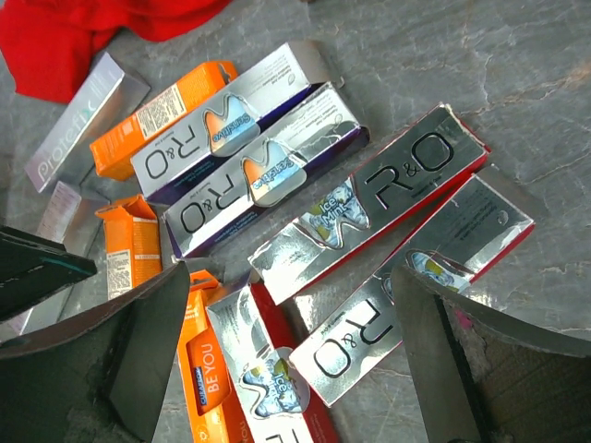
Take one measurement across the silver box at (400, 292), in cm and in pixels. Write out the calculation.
Physical size ≈ 19.9 cm
Edges: (304, 377), (518, 189)
Apparent size = sqrt((518 - 304)^2 + (377 - 189)^2) = 285 px
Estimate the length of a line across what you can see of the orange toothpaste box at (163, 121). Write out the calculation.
Physical size ≈ 17.9 cm
Edges: (96, 170), (235, 70)
Apparent size = sqrt((235 - 96)^2 + (170 - 70)^2) = 171 px
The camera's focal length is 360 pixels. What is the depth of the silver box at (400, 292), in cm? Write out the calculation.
Distance from the camera = focal length * physical size / apparent size = 360 * 19.9 / 285 = 25.1 cm
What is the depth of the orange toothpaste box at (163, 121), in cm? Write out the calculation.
Distance from the camera = focal length * physical size / apparent size = 360 * 17.9 / 171 = 37.7 cm
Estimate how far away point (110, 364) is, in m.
0.086
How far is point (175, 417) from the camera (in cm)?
35.0
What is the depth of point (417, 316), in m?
0.118
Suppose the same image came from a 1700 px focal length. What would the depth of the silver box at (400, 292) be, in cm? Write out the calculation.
Distance from the camera = focal length * physical size / apparent size = 1700 * 19.9 / 285 = 118.7 cm
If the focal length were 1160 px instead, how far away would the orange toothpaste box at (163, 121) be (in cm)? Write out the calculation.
Distance from the camera = focal length * physical size / apparent size = 1160 * 17.9 / 171 = 121.4 cm
